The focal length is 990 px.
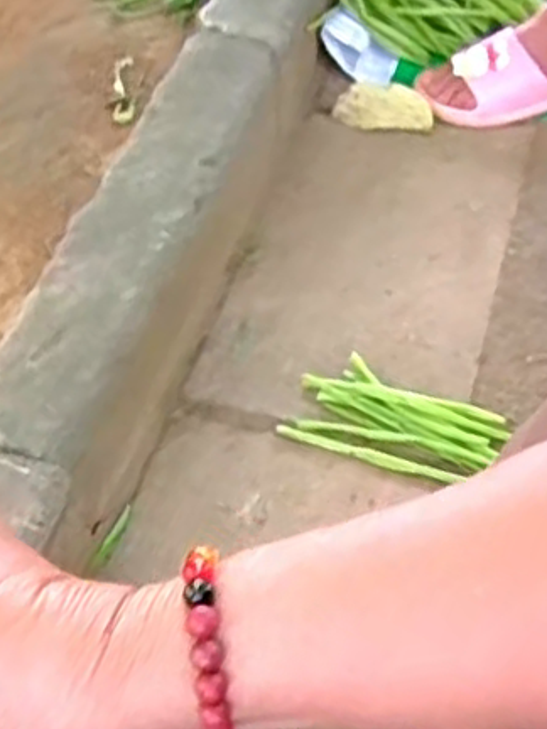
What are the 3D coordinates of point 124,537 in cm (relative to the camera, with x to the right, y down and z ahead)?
(-12.1, 14.1, 81.2)

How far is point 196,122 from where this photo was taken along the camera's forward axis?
2.918ft

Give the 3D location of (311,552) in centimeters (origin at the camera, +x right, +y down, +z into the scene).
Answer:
(1.0, 4.9, 25.4)

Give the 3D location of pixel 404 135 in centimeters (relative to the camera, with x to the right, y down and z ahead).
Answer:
(14.1, -24.4, 107.1)

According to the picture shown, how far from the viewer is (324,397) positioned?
865 millimetres

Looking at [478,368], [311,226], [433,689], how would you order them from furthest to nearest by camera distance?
[311,226]
[478,368]
[433,689]

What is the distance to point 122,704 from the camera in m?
0.24

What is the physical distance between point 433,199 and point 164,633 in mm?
838

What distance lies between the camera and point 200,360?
905 millimetres

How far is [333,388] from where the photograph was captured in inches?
34.04

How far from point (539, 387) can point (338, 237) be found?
9.99 inches

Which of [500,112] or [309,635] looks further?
[500,112]

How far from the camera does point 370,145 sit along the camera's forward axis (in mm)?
1066

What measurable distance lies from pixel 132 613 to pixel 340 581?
54mm

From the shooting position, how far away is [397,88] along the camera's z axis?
3.525 ft

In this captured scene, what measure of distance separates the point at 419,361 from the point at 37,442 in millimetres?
361

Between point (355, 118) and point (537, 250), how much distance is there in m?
0.25

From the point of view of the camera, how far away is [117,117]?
1054mm

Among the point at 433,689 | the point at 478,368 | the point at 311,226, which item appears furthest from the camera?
the point at 311,226

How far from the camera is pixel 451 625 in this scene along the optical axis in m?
0.24

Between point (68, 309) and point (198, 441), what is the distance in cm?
16.6

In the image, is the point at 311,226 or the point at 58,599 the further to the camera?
the point at 311,226

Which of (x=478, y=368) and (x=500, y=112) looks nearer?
(x=478, y=368)
